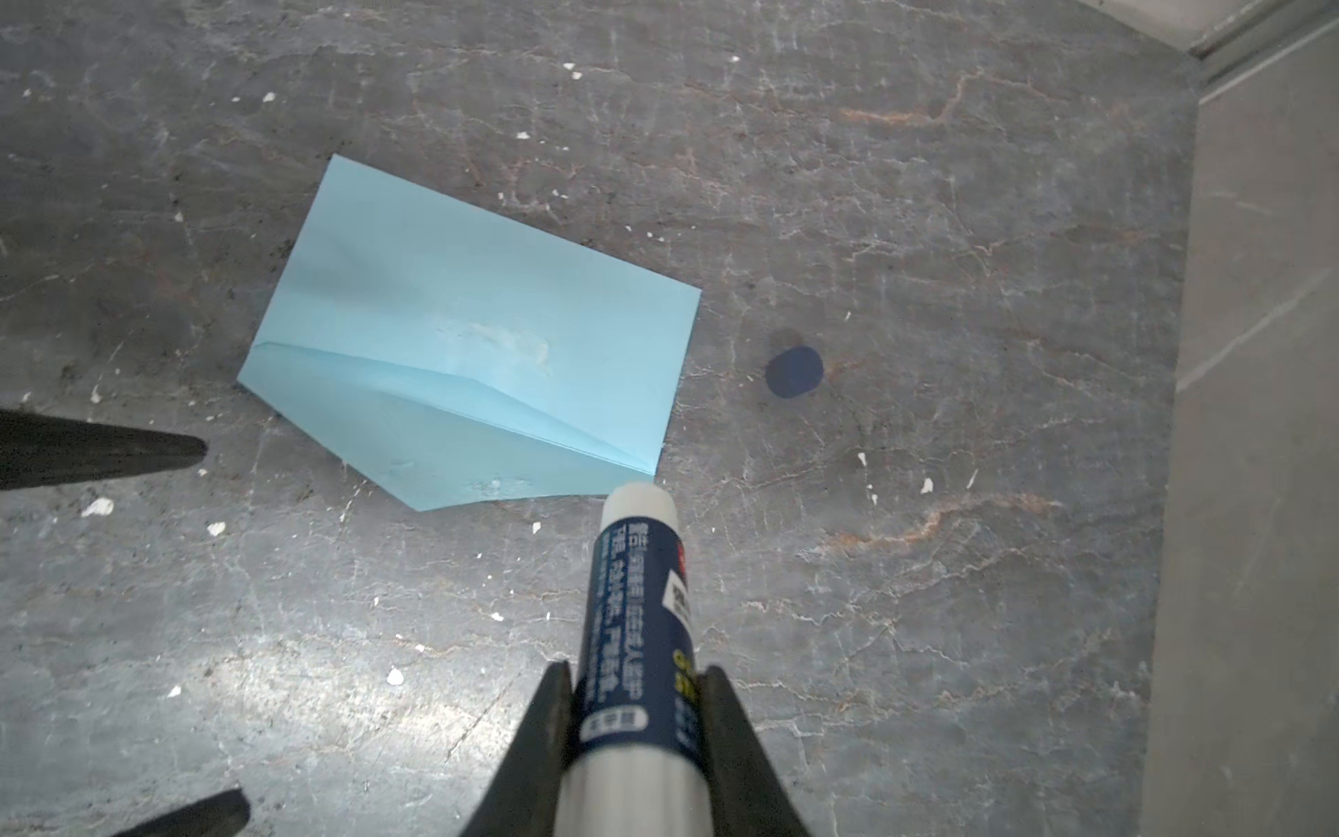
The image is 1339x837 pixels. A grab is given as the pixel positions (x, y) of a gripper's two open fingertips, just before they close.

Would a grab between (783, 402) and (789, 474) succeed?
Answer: No

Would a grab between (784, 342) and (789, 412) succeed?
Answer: Yes

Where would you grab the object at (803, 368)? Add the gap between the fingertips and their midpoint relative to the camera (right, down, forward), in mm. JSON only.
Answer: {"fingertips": [[775, 339], [804, 411]], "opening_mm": 45, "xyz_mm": [91, -25, 285]}

